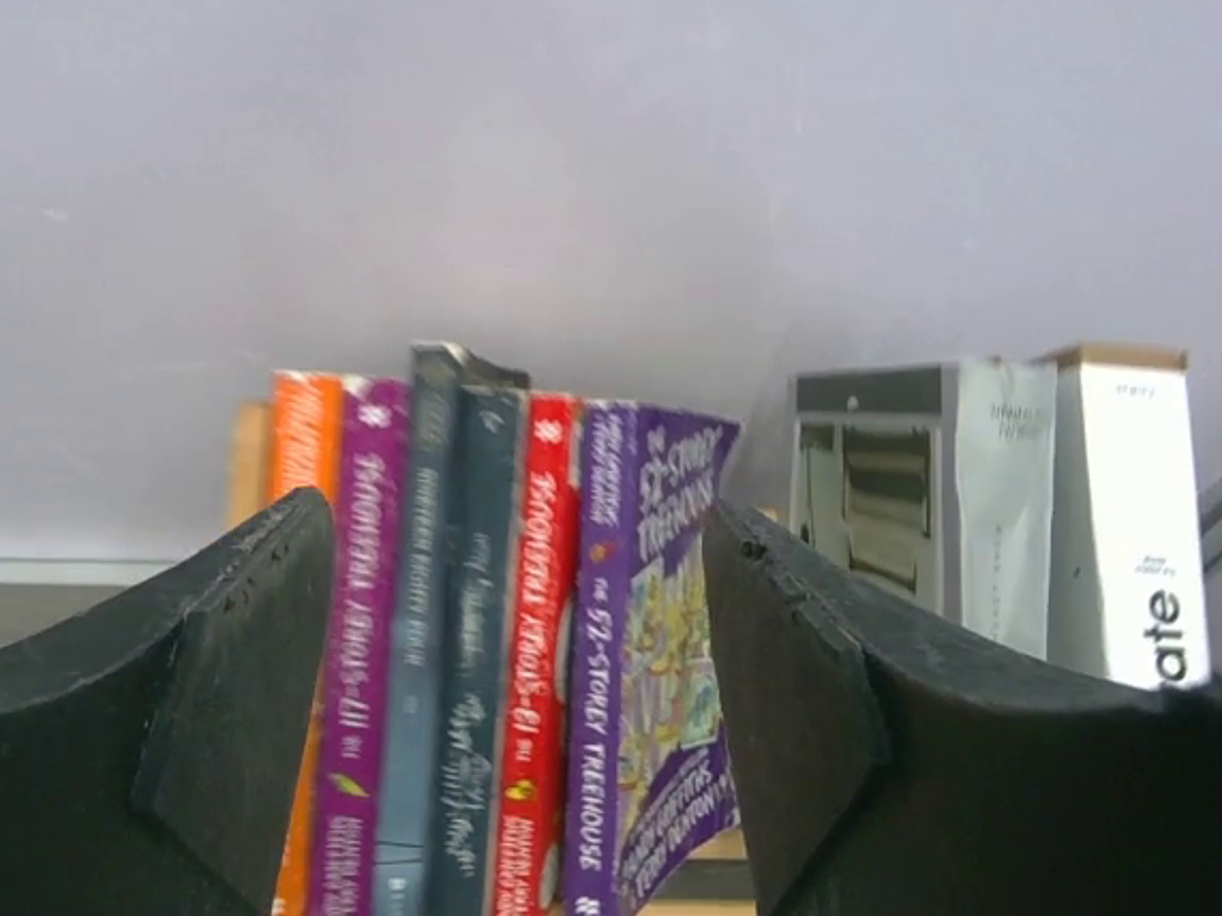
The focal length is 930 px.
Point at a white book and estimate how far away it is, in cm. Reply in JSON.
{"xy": [1126, 606], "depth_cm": 31.7}
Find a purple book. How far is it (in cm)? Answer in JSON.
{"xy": [647, 735], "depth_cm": 36.8}
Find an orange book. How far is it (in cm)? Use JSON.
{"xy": [307, 392], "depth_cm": 31.6}
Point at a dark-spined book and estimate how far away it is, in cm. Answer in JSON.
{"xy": [446, 369], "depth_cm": 31.2}
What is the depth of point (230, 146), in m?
0.377
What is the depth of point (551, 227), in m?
0.422
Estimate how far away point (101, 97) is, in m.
0.357
